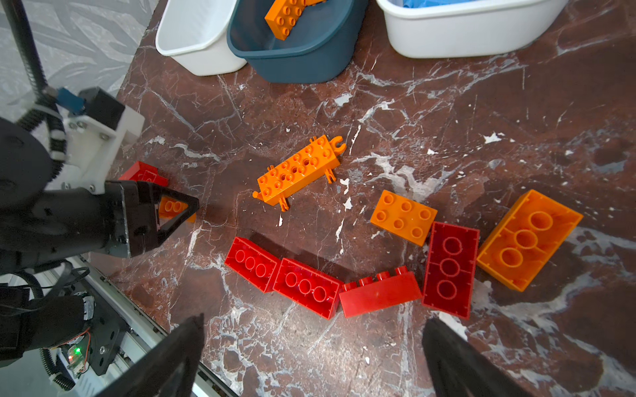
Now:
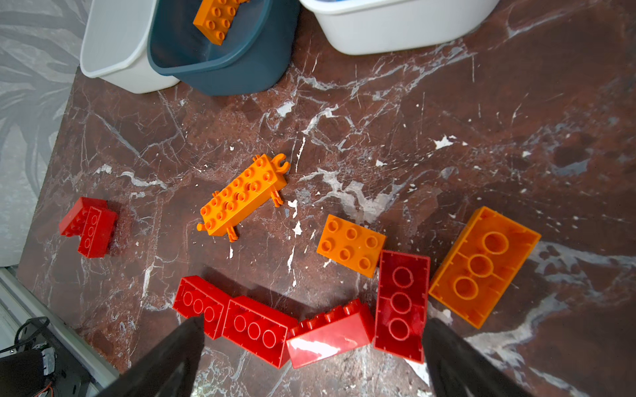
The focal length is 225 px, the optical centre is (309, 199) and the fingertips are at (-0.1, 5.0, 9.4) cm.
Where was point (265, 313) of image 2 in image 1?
[316, 272]
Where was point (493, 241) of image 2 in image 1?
[539, 219]
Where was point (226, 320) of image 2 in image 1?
[277, 275]
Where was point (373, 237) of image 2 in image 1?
[426, 210]
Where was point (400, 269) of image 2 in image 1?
[450, 239]
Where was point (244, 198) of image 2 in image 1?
[302, 171]
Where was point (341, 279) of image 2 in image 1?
[388, 249]
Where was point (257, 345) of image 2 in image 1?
[307, 299]
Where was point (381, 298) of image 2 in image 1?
[430, 263]
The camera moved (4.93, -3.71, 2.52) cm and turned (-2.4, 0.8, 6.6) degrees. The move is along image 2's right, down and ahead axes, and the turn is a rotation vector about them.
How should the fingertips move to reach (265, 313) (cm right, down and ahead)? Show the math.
Match in image 1: (316, 272)
Lens distortion: small
Corrected for the turn = (316, 272) rotated by (2.4, -0.8, -6.6) degrees = (320, 261)
Parallax in x = 320 - 265 = 55 px
Pixels from centre = 320 - 309 = 11 px
Depth = (focal length * move right - pixels from centre * move ahead) / parallax = (225 * 4.93 - 11 * 2.52) / 55 = (1109.25 - 27.72) / 55 = 1081.53 / 55 = 19.7 cm
Right of the camera ≈ -3.8 cm
Down from the camera ≈ 9.3 cm
Offset = (right, down, depth) - fingertips = (-3.8, 9.3, 19.7) - (-0.1, 5.0, 9.4) = (-3.7, 4.3, 10.3) cm
Would closing now pinch that exact spot? no
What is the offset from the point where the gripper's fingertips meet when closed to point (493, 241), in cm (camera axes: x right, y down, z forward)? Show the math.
Match in image 1: (539, 219)
Lens distortion: small
Corrected for the turn = (539, 219) rotated by (2.4, -0.8, -6.6) degrees = (533, 183)
Parallax in y = 183 - 241 = -58 px
Pixels from centre = 183 - 199 = -16 px
Depth = (focal length * move down - pixels from centre * move ahead) / parallax = (225 * (-3.71) - (-16) * 2.52) / (-58) = (-834.75 - (-40.32)) / (-58) = -794.43 / (-58) = 13.7 cm
Right of the camera ≈ 11.3 cm
Down from the camera ≈ 2.4 cm
Offset = (right, down, depth) - fingertips = (11.3, 2.4, 13.7) - (-0.1, 5.0, 9.4) = (11.4, -2.6, 4.3) cm
Would closing now pinch that exact spot? no
